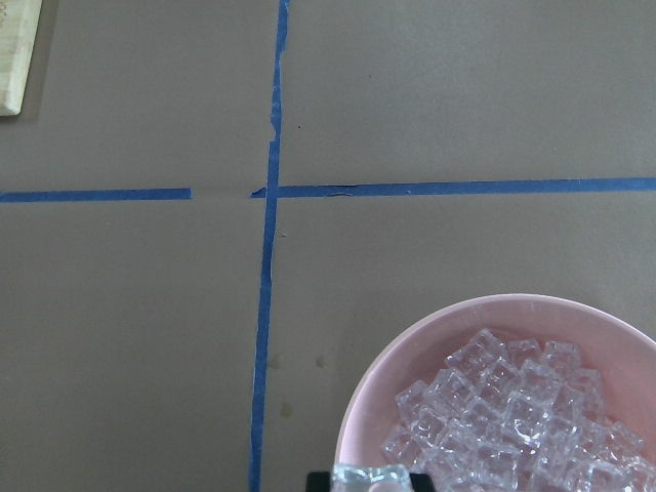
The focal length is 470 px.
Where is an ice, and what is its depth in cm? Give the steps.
Location: (520, 349)
Endpoints: (508, 355), (540, 351)
Size in pixels = sqrt((540 - 508)^2 + (355 - 351)^2) = 32 px
Physical size: about 2.1 cm
Depth = focal length * physical size / size in pixels = 470 * 2.1 / 32 = 30.8 cm
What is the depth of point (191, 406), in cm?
37.7
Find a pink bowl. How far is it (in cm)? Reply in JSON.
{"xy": [616, 349], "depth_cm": 26.9}
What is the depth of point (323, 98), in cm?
41.1
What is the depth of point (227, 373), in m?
0.38
